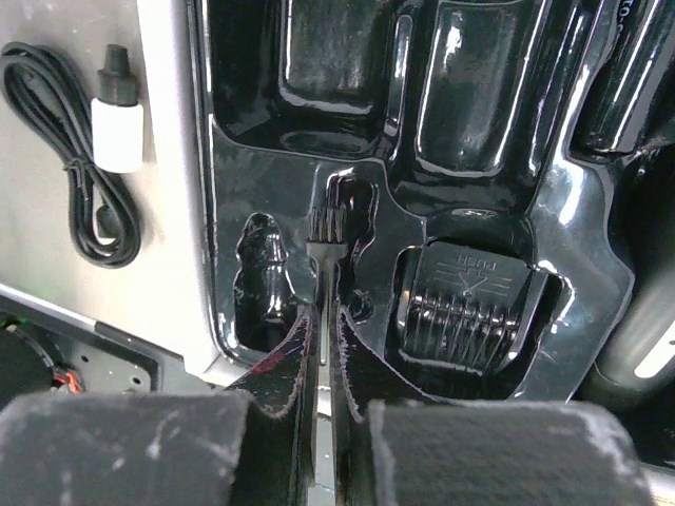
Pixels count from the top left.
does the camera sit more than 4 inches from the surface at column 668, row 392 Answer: yes
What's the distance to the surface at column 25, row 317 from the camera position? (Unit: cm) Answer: about 28.2 centimeters
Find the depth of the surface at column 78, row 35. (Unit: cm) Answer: about 18.4 centimeters
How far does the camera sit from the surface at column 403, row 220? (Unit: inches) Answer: about 5.2 inches
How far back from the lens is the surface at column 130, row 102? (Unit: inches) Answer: about 7.1 inches
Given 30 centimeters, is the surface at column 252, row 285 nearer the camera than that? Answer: yes
